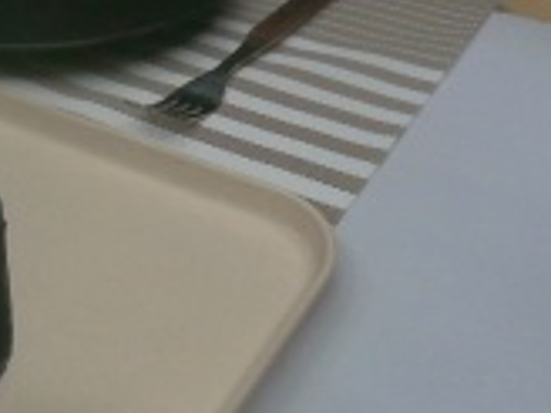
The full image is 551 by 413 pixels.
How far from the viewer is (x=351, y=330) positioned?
0.24 m

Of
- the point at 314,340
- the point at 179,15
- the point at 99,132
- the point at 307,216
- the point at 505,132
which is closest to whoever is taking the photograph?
the point at 314,340

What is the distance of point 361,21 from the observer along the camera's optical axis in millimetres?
416

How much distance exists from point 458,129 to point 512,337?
0.12 meters

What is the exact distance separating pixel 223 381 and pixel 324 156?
12.5cm

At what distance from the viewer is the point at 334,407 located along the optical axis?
21.3cm

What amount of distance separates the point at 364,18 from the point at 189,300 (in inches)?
9.45

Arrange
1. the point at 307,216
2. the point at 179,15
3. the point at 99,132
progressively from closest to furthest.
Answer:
1. the point at 307,216
2. the point at 99,132
3. the point at 179,15

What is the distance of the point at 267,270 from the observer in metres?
0.25

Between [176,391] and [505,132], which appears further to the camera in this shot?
[505,132]

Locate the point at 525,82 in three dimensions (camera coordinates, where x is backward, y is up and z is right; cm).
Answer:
(-36.7, 6.1, 12.3)

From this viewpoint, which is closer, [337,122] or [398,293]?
[398,293]

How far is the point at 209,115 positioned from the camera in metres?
0.33

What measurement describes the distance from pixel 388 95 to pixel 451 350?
155 mm

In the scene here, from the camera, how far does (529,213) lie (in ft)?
0.94

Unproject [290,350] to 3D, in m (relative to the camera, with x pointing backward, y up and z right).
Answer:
(-0.228, -0.045, 0.004)

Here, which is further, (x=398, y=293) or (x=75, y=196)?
(x=75, y=196)

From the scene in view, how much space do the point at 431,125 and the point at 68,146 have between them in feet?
0.52

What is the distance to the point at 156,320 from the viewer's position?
231 mm

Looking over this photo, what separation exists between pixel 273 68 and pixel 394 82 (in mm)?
60

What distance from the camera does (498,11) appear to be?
47.8 centimetres

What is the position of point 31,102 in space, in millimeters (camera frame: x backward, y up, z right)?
(-305, 45, -104)

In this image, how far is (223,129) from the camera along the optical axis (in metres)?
0.32
